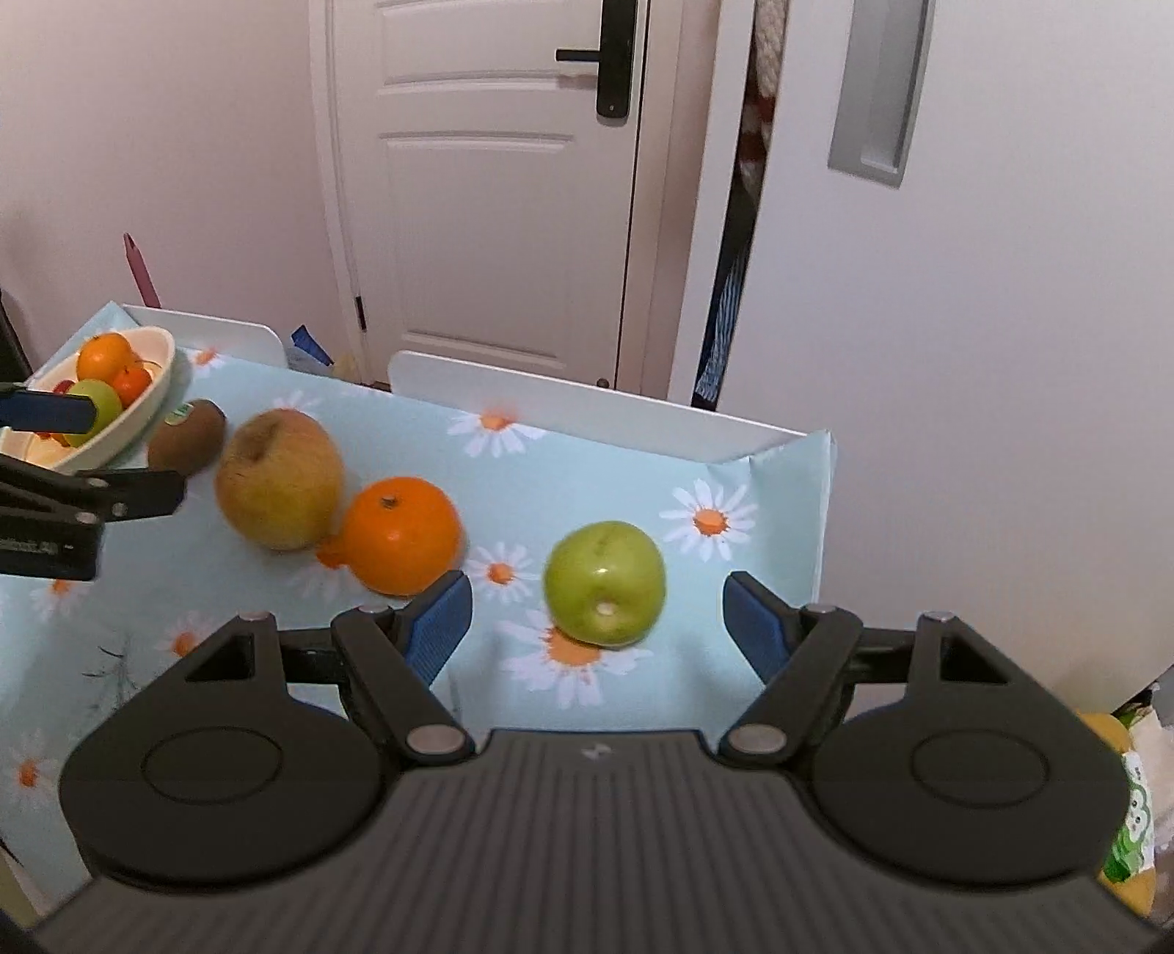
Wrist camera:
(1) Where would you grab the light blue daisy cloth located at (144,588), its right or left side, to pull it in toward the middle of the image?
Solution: right
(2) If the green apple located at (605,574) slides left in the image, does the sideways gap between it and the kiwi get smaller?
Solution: yes
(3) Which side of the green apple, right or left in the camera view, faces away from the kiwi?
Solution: right
